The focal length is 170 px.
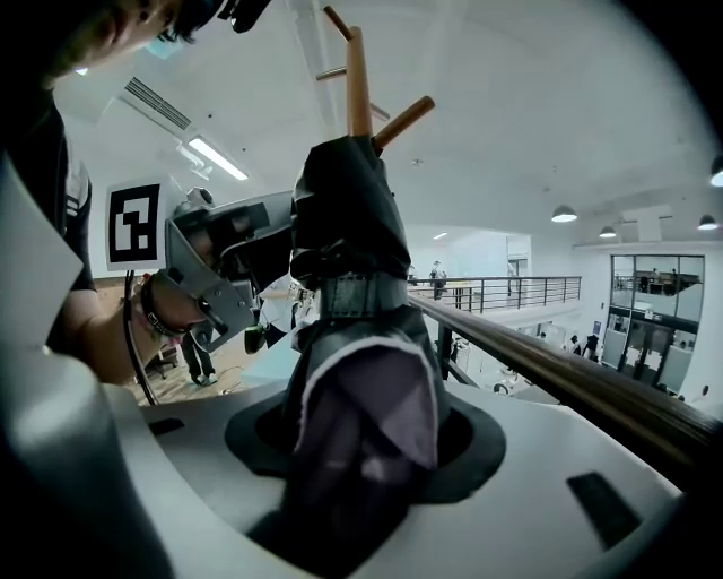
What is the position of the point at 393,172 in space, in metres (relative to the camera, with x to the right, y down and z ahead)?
(0.586, -2.265, 2.888)

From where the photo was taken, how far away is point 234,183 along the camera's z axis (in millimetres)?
2720

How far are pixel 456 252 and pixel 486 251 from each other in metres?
0.95

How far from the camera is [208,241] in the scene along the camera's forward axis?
0.10 metres

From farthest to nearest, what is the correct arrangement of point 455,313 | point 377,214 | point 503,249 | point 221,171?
point 503,249
point 221,171
point 455,313
point 377,214

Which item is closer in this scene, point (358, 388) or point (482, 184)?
point (358, 388)

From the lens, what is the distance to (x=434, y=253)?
4423 millimetres

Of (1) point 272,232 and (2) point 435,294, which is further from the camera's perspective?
(2) point 435,294

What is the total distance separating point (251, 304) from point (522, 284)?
6.06 m

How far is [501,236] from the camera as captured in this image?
4.22m

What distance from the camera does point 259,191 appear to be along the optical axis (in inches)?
125.26

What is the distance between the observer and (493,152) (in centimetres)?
209.7

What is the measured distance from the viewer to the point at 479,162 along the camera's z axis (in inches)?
94.07

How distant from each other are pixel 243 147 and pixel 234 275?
11.527ft

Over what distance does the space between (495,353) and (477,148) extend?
11.711ft

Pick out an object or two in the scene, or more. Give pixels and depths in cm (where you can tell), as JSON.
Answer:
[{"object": "slanted peg", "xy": [401, 120]}, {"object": "umbrella", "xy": [350, 250], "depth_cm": 10.2}]

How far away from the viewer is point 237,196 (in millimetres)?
3129

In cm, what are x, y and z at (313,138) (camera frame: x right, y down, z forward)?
(-79.6, -242.8, 215.1)
